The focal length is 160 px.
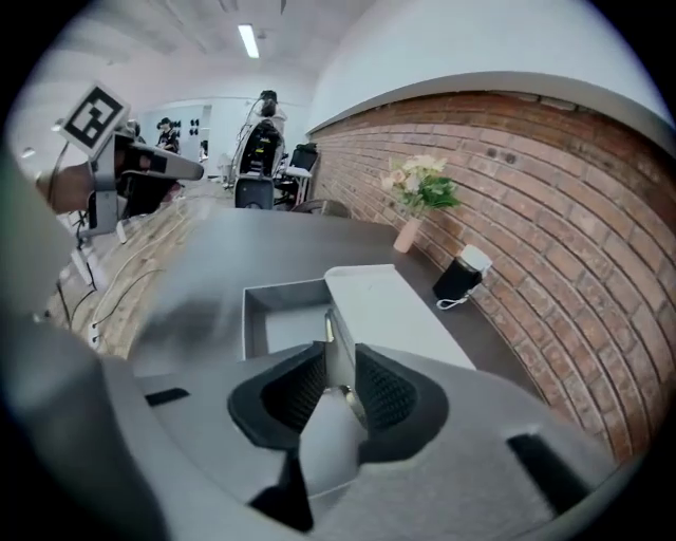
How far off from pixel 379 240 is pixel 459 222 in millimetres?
304

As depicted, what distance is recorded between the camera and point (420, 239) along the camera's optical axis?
2.124ft

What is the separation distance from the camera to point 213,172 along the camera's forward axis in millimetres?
2929

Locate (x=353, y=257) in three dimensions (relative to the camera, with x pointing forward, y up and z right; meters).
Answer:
(0.450, 0.024, 0.040)

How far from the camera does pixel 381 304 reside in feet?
0.730

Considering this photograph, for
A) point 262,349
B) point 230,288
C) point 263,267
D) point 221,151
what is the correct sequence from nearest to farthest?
point 262,349 → point 230,288 → point 263,267 → point 221,151

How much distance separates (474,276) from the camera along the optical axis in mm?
316

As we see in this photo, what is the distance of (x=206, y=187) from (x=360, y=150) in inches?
137.06

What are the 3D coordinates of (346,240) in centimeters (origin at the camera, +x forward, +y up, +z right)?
(52.1, 8.4, 2.6)

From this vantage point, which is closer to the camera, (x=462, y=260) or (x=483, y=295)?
(x=462, y=260)

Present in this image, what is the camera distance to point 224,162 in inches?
103.41

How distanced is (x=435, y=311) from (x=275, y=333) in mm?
364

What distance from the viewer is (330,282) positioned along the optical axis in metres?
0.234

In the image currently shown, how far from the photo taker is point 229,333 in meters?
0.199

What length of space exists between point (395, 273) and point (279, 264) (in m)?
0.249

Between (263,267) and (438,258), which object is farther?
(438,258)

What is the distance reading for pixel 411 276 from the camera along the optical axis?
17.73 inches

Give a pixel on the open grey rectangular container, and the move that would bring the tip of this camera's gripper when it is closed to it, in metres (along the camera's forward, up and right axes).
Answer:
[288, 330], offset (0.119, -0.045, -0.069)
